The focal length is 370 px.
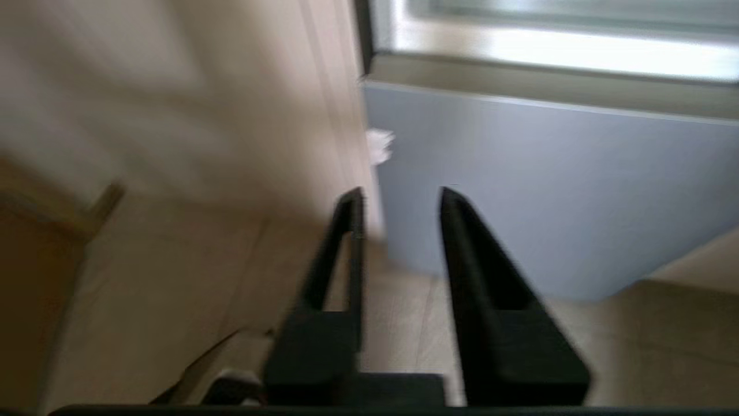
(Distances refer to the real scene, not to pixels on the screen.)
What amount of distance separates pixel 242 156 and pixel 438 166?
0.545m

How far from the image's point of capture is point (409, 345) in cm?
106.6

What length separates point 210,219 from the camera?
4.282 feet

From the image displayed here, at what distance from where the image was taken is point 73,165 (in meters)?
1.170

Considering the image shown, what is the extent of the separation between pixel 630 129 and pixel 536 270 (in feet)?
1.721

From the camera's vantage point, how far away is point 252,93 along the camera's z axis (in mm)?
717

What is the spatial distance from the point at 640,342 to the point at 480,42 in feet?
3.193

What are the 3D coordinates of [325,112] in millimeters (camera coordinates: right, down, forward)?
(-90, -176, 717)

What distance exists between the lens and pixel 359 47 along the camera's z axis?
57.0 cm

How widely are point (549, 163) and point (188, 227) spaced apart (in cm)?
117.2

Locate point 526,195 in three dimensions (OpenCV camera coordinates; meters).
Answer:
(0.263, -0.016, 0.644)

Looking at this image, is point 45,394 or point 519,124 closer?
point 519,124

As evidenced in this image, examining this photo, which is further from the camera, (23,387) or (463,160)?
(23,387)

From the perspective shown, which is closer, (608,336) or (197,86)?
(197,86)

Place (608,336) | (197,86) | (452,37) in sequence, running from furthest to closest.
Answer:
(608,336)
(197,86)
(452,37)

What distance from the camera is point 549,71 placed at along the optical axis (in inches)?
19.06

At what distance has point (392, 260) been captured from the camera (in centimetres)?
111.6

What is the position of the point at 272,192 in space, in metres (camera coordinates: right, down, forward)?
(-0.291, -0.037, 1.093)

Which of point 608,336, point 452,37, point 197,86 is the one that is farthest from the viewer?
point 608,336

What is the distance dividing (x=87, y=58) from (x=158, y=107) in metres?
0.150

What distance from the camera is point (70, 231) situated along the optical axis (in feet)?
3.957

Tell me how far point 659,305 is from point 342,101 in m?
1.037

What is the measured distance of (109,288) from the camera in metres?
1.208
